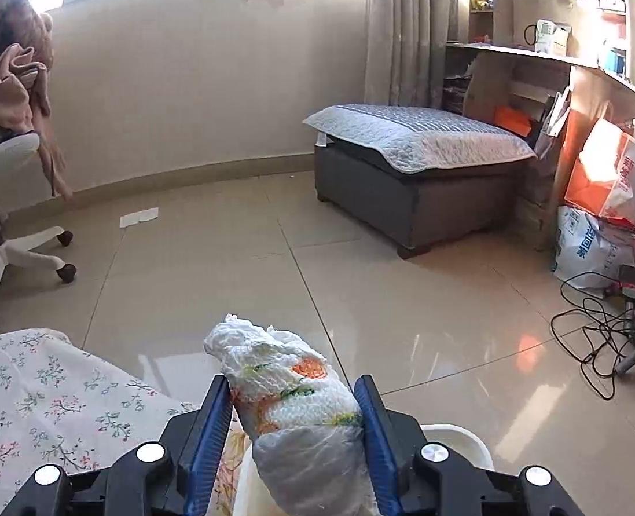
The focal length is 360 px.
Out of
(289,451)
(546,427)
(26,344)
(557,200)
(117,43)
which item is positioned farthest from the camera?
(117,43)

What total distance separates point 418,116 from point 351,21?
30.77 inches

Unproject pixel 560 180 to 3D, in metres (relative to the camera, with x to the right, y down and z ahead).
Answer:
(0.803, -0.279, 0.966)

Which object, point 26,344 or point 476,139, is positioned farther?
point 476,139

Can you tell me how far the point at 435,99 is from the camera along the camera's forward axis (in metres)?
1.480

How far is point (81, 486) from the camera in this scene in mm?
58

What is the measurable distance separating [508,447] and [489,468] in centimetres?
35.9

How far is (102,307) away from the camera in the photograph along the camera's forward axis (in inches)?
32.73

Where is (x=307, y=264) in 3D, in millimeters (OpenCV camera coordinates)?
(-28, 18, 1005)

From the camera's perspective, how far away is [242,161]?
1.636 meters

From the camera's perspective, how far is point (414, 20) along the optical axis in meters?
1.231

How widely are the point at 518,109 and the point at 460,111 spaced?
0.293 m

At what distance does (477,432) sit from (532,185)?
0.931 meters

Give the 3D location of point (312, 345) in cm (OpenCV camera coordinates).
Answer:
(-0.9, 18.3, 73.4)

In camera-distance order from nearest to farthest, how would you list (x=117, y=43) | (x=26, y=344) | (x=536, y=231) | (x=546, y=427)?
(x=26, y=344)
(x=546, y=427)
(x=536, y=231)
(x=117, y=43)

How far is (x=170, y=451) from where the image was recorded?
7.2 cm

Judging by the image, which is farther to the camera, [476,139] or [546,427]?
[476,139]

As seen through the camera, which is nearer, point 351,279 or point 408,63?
point 351,279

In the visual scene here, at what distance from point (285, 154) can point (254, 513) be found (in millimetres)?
1629

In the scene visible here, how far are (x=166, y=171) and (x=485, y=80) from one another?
152.3 cm

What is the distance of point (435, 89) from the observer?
57.08 inches

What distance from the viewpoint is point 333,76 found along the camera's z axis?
155.0cm

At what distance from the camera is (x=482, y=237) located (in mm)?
1167
